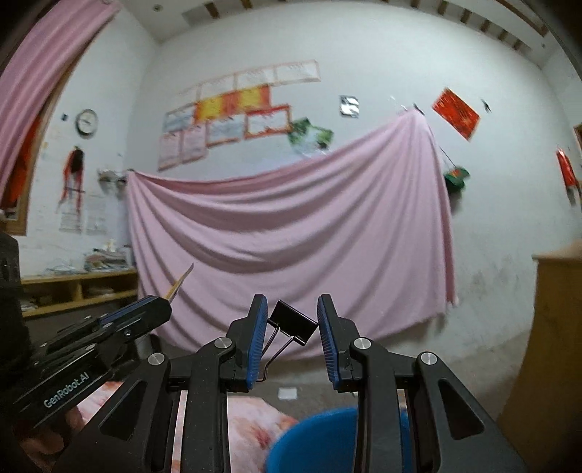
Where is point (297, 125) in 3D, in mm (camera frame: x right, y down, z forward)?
(52, -657, 1137)

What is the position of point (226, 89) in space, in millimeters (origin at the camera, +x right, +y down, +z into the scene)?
(-426, -1046, 1222)

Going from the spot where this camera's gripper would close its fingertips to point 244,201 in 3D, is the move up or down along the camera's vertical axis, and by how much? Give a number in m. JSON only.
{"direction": "up", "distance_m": 0.246}

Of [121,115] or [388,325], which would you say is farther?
[121,115]

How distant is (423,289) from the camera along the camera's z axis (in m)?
0.927

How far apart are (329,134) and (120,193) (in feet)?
5.023

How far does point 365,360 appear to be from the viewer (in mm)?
68

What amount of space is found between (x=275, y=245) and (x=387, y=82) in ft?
4.129

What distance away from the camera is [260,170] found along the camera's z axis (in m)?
1.158

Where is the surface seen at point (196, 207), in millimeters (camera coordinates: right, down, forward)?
(-495, -191, 1129)

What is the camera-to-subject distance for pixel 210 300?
3.552ft

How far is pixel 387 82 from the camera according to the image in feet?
3.474

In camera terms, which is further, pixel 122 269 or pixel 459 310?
pixel 122 269

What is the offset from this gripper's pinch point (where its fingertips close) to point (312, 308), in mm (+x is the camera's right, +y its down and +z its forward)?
(113, 274, 894)

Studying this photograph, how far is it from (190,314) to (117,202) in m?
1.057

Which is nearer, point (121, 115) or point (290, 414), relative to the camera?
point (290, 414)

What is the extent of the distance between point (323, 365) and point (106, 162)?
6.488ft

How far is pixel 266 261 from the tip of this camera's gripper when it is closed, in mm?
958

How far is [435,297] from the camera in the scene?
89.8 centimetres

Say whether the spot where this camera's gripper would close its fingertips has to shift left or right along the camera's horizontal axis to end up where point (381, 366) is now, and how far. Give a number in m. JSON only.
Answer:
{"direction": "right", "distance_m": 0.030}

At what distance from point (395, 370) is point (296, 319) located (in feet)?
0.218

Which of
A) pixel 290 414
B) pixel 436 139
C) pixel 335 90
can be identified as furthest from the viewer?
pixel 335 90

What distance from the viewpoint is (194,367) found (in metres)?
0.062

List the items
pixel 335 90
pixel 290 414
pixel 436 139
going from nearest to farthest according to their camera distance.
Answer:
pixel 290 414
pixel 436 139
pixel 335 90

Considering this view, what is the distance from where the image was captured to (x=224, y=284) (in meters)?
1.104

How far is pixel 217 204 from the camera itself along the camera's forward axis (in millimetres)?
1113

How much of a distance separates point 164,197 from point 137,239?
308mm
